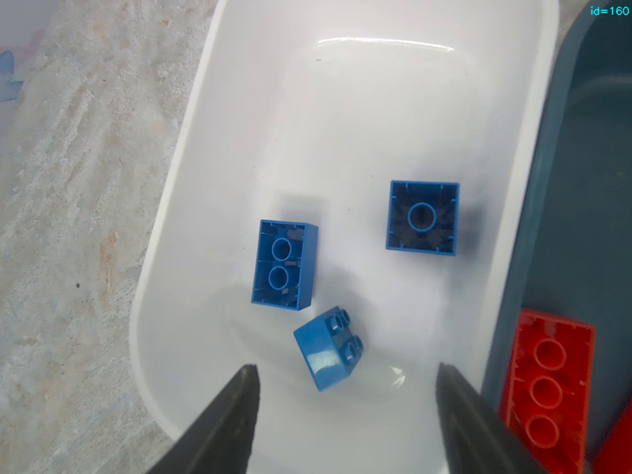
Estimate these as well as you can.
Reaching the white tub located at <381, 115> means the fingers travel 2.4 centimeters right, 5.8 centimeters up and 13.6 centimeters forward.
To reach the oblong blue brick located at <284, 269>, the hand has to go left.
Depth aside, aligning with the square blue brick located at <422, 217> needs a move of 3.7 centimeters right and 2.4 centimeters up.
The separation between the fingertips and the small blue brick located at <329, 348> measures 5.9 centimeters.
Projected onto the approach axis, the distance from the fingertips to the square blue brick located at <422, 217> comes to 6.2 centimeters.
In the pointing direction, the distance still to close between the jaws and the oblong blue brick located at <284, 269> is 8.5 centimeters.
